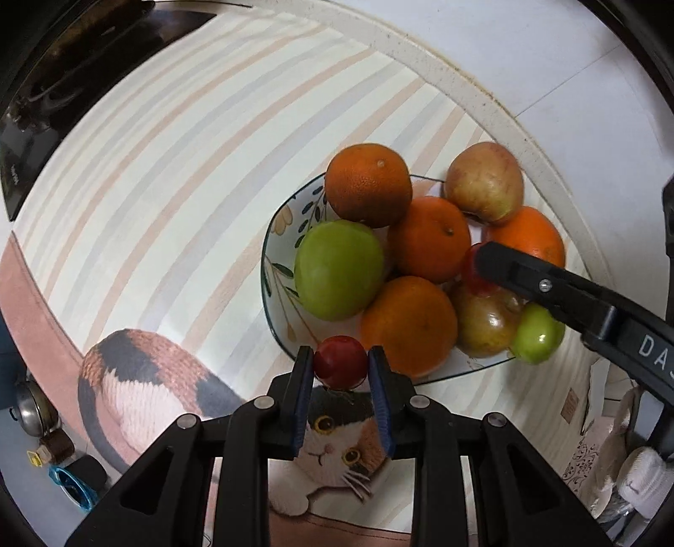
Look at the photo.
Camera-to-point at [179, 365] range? Approx. 0.155 m
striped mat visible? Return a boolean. True
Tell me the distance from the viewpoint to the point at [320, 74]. Approx. 0.210 m
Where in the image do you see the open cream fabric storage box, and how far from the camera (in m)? I don't see any open cream fabric storage box in this image.
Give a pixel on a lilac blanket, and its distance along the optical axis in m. I can't answer that: there isn't a lilac blanket in the photo.
